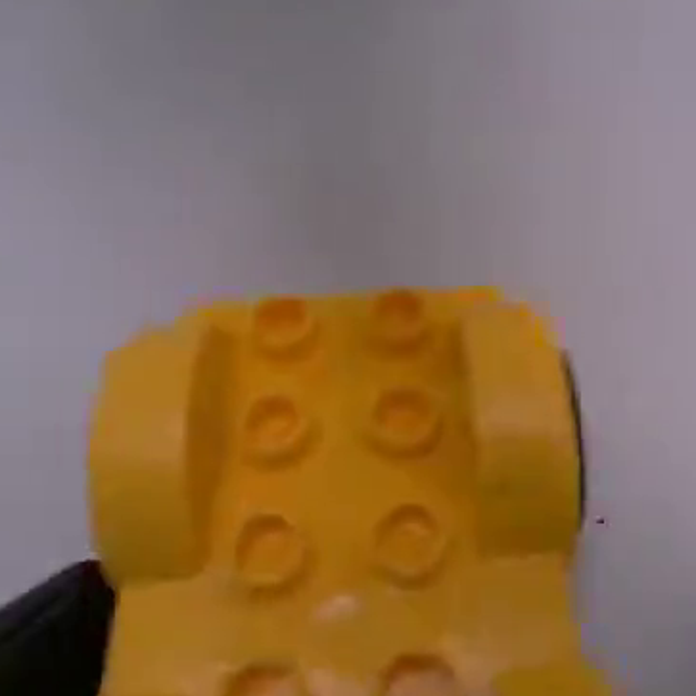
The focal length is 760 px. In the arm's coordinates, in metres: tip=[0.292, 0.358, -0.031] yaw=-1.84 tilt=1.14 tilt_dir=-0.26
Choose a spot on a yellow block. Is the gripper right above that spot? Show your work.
Yellow block: pixel (336, 480)
Where the gripper would land: (435, 601)
Offset right in the picture ≈ -0.010 m
Offset up in the picture ≈ 0.006 m
Picture right, in the arm's axes = (cos(yaw), sin(yaw)) = (cos(-1.84), sin(-1.84)) = (-0.266, -0.964)
Picture up, in the arm's axes = (-sin(yaw), cos(yaw)) = (0.964, -0.266)
Move = offset right × picture right + offset up × picture up = -0.010 × (-0.266, -0.964) + 0.006 × (0.964, -0.266) = (0.008, 0.008) m
Target = tip + move = (0.292, 0.358) + (0.008, 0.008) = (0.300, 0.366) m
Distance to move = √(0.008² + 0.008²) = 0.011 m
Lined up (within 0.02 m)? 0.011 < 0.02, so yes
